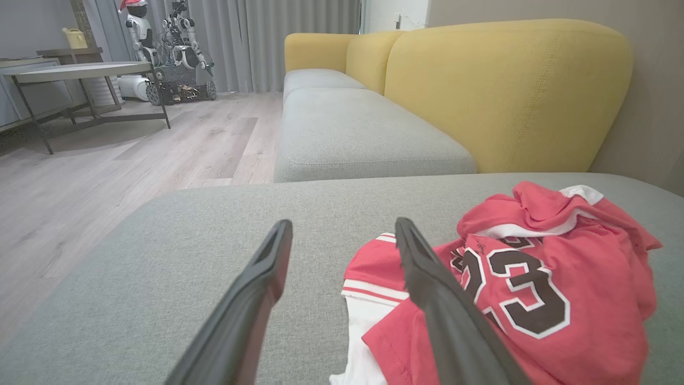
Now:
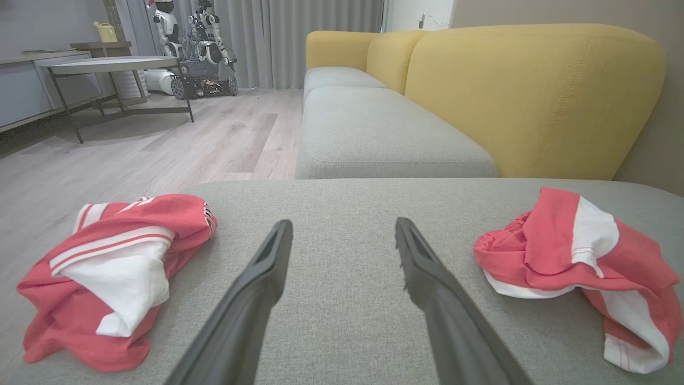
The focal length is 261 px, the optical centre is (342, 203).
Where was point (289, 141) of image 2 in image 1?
[270, 145]
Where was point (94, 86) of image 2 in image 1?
[64, 95]
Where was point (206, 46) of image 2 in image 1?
[182, 50]
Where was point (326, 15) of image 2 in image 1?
[304, 17]
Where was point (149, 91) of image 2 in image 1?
[124, 97]
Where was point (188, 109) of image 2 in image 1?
[164, 115]
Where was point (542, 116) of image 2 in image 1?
[516, 111]
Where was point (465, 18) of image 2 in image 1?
[440, 18]
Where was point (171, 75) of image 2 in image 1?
[146, 80]
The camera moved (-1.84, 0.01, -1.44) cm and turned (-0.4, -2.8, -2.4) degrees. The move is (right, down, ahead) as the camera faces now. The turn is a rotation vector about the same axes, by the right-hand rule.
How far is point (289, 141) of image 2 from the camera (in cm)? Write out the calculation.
In image 1: (270, 145)
Lens distortion: small
With the camera's turn undone = (270, 145) rotated by (0.4, 2.8, 2.4) degrees = (286, 141)
Disparity in x = 286 - 289 = -3 px, too small to triangulate
Estimated depth ~ 176.4 cm
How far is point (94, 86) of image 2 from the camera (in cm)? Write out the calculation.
In image 1: (64, 95)
Lens distortion: too large to triangulate
Estimated depth ~ 205.3 cm
